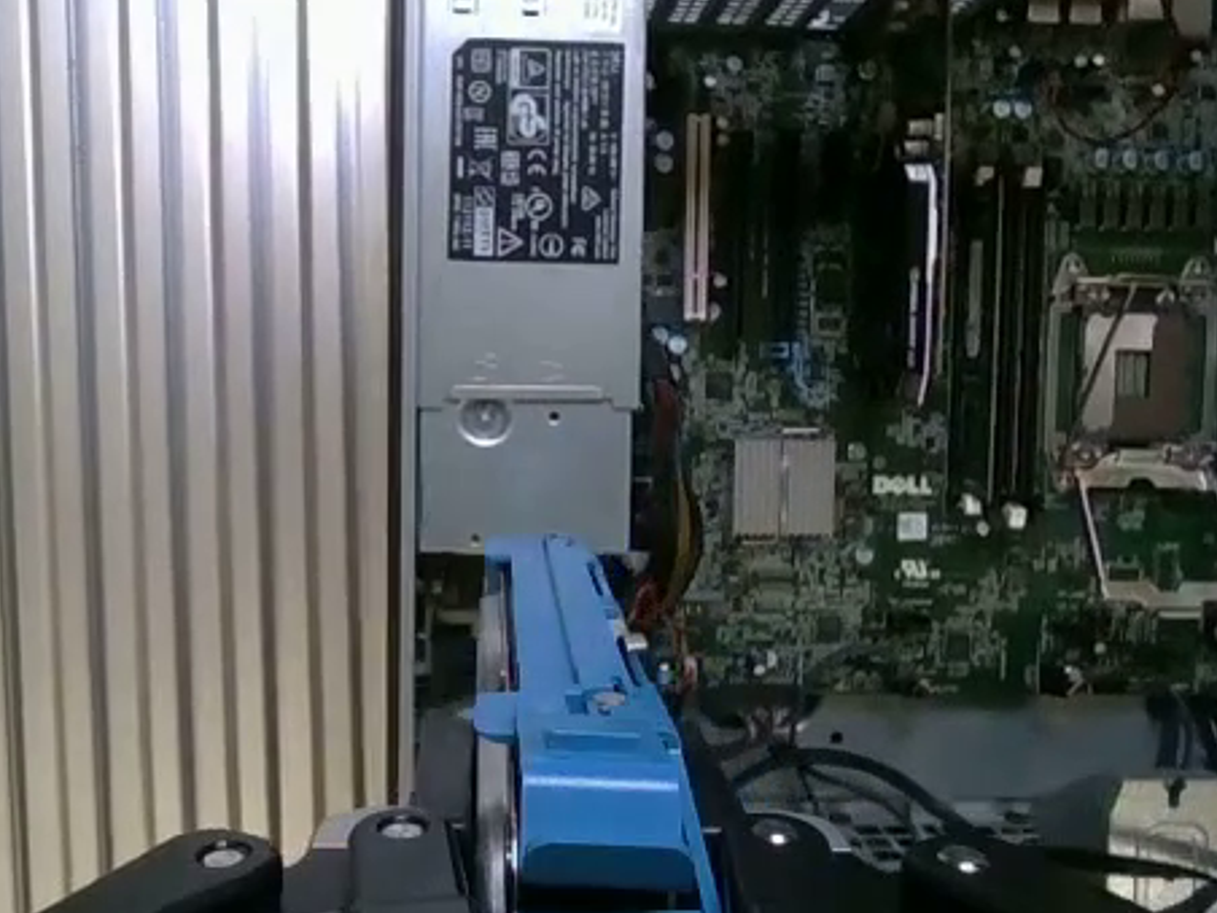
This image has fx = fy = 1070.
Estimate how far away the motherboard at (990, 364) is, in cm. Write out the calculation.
True size ~ 29.8 cm
Edges: (981, 695), (1000, 12)
Apparent size = sqrt((1000 - 981)**2 + (695 - 12)**2) = 683 px
Depth = focal length * true size / apparent size = 1070 * 29.8 / 683 = 46.7 cm
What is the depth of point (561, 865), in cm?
11.4
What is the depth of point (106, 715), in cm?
48.8
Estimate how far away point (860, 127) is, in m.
0.46
